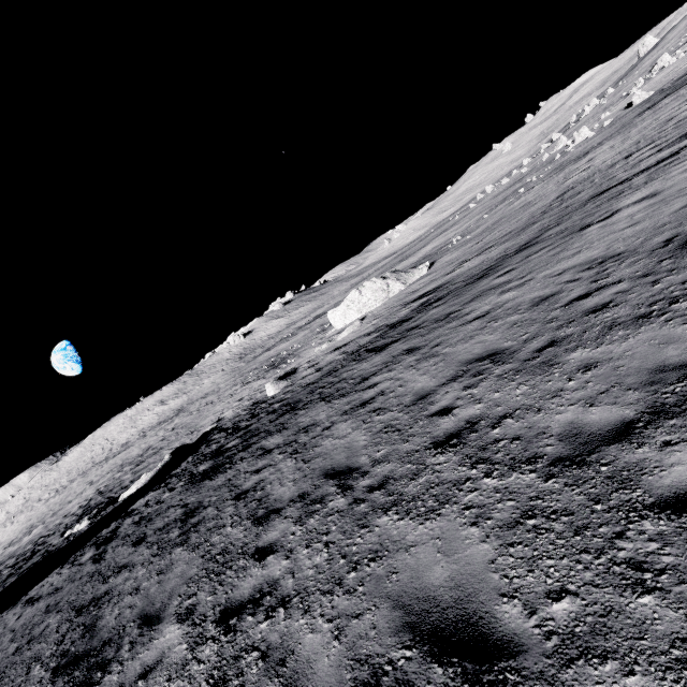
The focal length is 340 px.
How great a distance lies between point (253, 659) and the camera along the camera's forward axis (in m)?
3.99

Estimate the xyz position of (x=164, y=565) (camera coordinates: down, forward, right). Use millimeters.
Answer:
(4958, 7684, -3998)

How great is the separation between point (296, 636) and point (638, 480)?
3991 millimetres

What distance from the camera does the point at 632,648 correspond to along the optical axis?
2.30 m

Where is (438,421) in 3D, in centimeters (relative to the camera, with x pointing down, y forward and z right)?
(148, 655, 181)

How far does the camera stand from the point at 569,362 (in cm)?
566

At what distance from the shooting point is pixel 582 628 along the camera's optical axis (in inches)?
100

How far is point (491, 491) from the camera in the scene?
13.9 ft

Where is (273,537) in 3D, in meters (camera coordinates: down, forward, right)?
(3.48, 6.17, -1.26)

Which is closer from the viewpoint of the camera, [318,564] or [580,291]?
[318,564]

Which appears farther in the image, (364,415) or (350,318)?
(350,318)

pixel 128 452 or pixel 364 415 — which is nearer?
pixel 364 415

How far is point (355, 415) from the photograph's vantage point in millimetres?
9297

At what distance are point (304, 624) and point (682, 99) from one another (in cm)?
3455

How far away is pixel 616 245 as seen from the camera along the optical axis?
902cm

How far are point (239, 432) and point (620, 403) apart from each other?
15.3 metres

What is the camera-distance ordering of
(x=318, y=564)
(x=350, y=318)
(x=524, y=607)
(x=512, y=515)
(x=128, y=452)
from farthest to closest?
(x=128, y=452), (x=350, y=318), (x=318, y=564), (x=512, y=515), (x=524, y=607)

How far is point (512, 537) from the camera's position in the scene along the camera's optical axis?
3516 millimetres

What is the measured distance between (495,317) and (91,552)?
612 inches

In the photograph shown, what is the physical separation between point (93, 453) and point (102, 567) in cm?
7243

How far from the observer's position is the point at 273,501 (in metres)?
7.47

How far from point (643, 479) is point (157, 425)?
63371mm

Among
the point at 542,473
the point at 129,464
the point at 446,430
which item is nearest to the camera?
the point at 542,473
